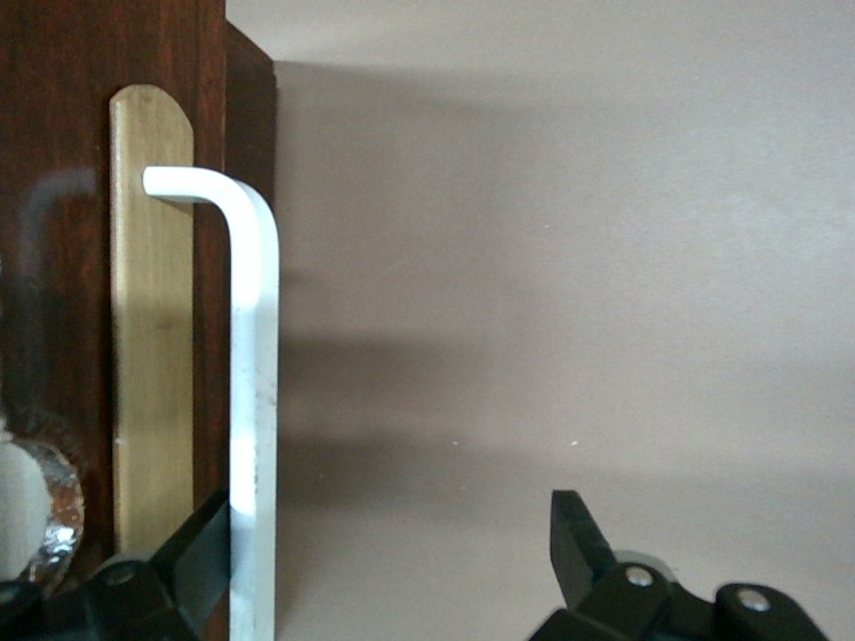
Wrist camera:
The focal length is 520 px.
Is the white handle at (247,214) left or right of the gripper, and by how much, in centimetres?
Left by 3.5 centimetres

